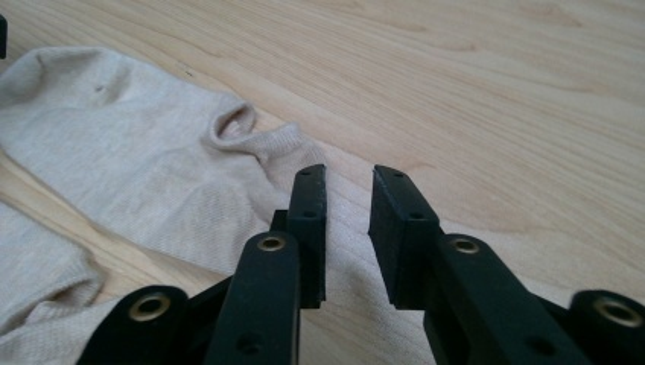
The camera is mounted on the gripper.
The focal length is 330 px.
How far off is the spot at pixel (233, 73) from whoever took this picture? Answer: 18.5 centimetres
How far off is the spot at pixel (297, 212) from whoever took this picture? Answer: 7.7 centimetres
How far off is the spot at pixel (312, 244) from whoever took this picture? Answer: 7.4 centimetres
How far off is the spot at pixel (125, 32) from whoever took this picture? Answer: 20.8 centimetres
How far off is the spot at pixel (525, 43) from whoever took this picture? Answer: 19.9 centimetres
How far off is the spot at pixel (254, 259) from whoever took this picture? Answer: 6.5 centimetres
